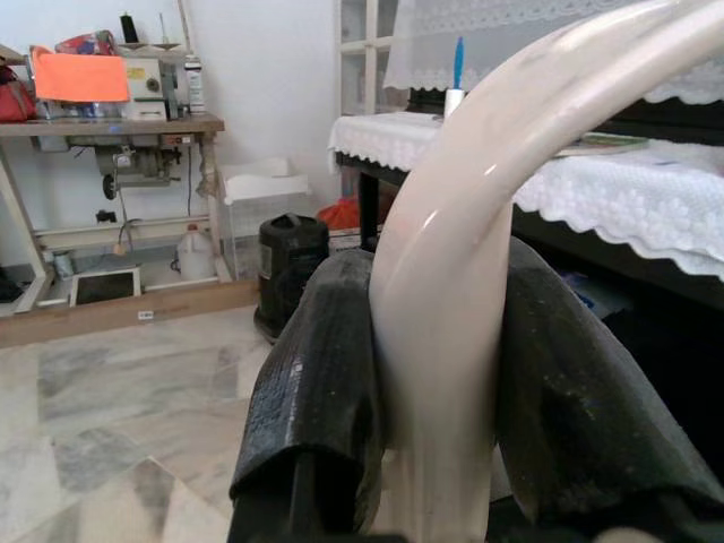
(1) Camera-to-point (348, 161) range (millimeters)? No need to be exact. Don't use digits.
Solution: one thousand four hundred forty millimetres
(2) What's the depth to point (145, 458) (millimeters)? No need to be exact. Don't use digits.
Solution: one thousand ninety-four millimetres
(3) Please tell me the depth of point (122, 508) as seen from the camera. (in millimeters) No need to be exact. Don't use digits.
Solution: nine hundred seventy-six millimetres
